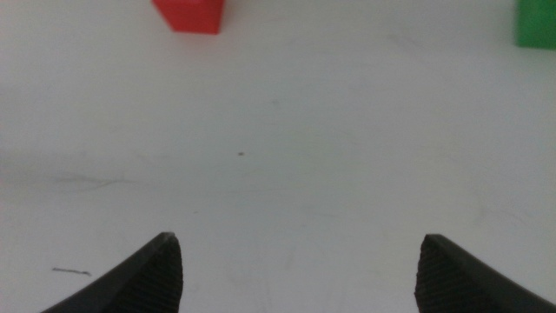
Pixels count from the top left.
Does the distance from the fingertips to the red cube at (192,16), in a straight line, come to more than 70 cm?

no

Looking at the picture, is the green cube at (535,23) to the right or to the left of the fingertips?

right

